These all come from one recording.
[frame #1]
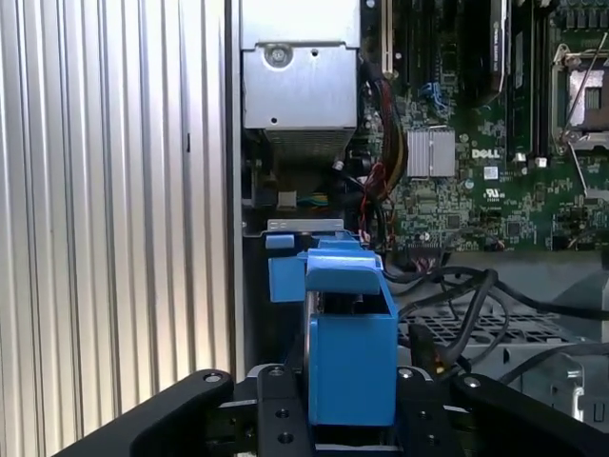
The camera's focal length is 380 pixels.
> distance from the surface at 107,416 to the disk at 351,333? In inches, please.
14.5 inches
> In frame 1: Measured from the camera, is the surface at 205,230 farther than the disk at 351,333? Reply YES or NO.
YES
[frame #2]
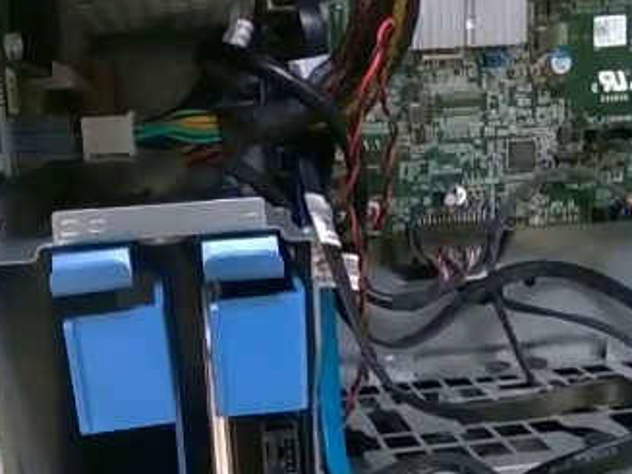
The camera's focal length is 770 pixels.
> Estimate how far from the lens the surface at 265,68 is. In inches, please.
8.7 inches
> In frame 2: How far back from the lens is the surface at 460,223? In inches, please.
12.3 inches
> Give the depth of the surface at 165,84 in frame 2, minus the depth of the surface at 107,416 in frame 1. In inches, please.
-3.4 inches
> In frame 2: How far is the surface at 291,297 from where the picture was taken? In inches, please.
6.4 inches
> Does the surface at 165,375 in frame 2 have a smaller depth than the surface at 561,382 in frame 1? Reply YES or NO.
YES
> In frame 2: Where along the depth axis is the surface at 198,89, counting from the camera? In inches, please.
10.8 inches
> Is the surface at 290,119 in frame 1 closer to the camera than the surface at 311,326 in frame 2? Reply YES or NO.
NO
